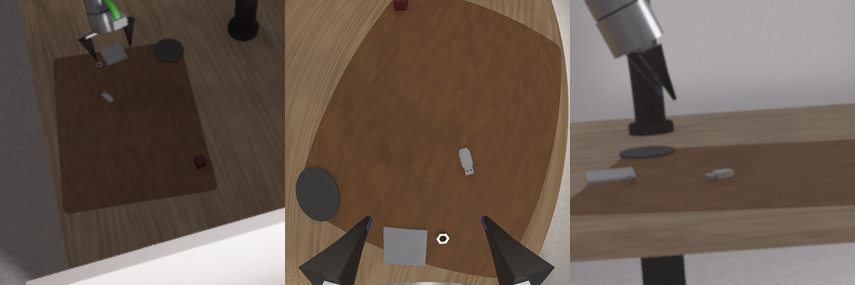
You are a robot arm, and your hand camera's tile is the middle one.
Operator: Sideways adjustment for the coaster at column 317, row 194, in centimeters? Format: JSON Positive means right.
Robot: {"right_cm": -17.0}
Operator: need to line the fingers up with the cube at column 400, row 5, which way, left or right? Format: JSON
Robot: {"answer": "left"}
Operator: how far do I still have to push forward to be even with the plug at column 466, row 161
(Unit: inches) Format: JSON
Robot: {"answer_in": 4.2}
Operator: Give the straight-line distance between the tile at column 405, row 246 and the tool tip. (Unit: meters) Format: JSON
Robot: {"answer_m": 0.129}
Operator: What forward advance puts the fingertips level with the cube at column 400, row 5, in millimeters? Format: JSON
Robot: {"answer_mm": 215}
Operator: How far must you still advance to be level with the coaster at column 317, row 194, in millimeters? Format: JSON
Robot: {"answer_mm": 87}
